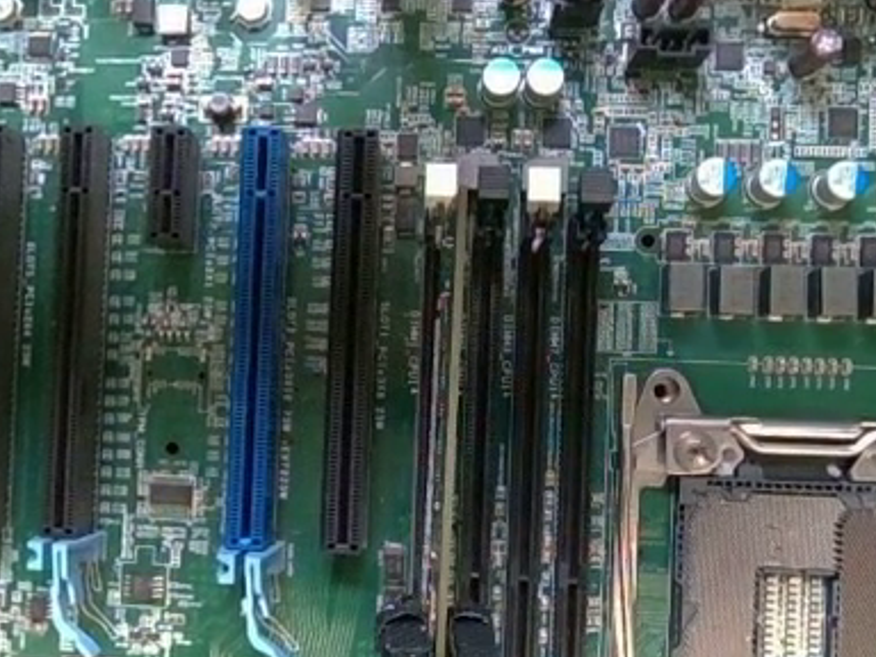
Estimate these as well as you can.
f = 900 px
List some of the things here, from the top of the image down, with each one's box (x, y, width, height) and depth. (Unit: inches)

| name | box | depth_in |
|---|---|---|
| cylindrical capacitor | [479, 57, 43, 50] | 7.4 |
| cylindrical capacitor | [522, 57, 44, 53] | 7.3 |
| black PCIe slot | [46, 125, 66, 411] | 7.7 |
| black PCIe slot | [322, 130, 59, 424] | 7.6 |
| cylindrical capacitor | [687, 157, 52, 53] | 7.3 |
| cylindrical capacitor | [746, 157, 52, 53] | 7.2 |
| cylindrical capacitor | [812, 160, 55, 52] | 7.2 |

